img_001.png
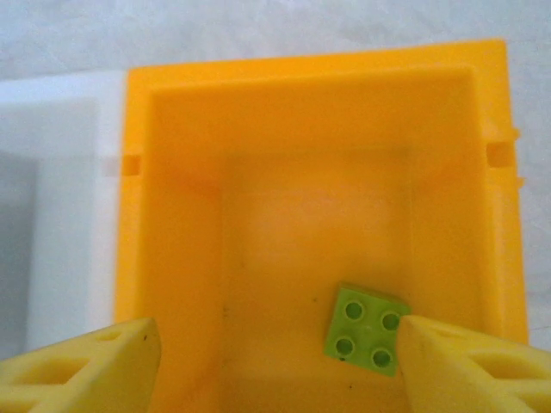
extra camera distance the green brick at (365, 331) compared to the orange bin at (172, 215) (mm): 21
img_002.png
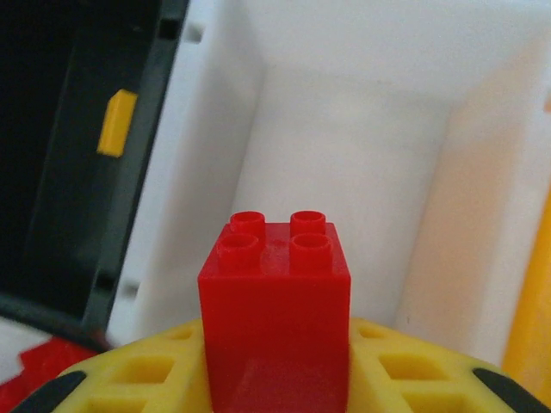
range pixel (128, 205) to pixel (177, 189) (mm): 17
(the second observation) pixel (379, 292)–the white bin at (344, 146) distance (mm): 78
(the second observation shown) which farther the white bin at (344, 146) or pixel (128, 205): white bin at (344, 146)
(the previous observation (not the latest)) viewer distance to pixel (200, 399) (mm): 152
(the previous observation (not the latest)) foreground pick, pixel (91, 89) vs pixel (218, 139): pixel (91, 89)
